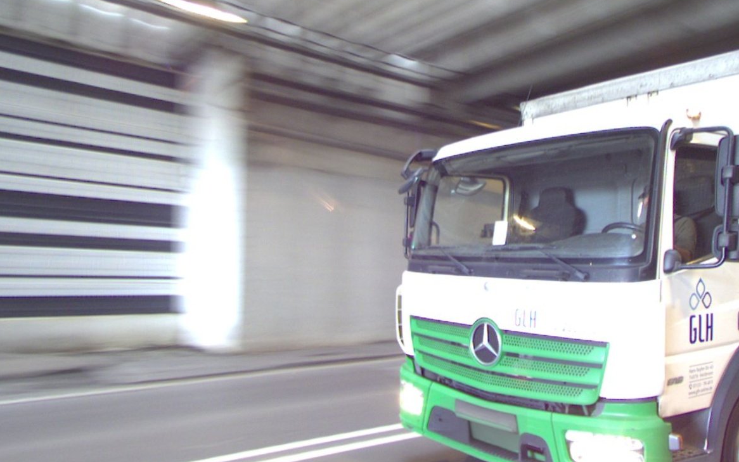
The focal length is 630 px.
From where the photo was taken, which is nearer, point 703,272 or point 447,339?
point 703,272

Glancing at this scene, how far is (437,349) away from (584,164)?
2.06 metres

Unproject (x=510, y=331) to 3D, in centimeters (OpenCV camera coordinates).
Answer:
(96, 65, 416)

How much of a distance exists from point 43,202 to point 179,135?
95.7 inches

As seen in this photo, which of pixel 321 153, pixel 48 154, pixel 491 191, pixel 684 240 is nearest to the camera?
pixel 684 240

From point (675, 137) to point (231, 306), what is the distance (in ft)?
25.2

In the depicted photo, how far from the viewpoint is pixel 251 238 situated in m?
10.2

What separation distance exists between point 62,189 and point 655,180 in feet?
28.5

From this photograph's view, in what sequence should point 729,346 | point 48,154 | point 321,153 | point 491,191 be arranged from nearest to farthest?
point 729,346 < point 491,191 < point 48,154 < point 321,153

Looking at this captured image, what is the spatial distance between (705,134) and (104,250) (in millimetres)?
9227

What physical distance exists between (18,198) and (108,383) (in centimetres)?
348

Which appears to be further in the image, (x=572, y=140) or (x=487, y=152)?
(x=487, y=152)

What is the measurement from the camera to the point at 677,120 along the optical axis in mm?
3564

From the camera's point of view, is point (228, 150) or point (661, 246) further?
point (228, 150)

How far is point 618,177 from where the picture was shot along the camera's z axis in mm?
5170

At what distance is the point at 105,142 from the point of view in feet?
34.4

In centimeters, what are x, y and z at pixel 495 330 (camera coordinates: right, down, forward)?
(86, 65, 422)

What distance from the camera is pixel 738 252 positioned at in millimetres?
3237

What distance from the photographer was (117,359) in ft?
30.2

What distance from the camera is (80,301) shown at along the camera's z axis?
10.1 m

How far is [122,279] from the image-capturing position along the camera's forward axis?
10523 millimetres

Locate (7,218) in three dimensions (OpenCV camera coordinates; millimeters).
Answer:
(-5277, -153, 9567)

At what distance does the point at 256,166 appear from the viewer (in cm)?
1030
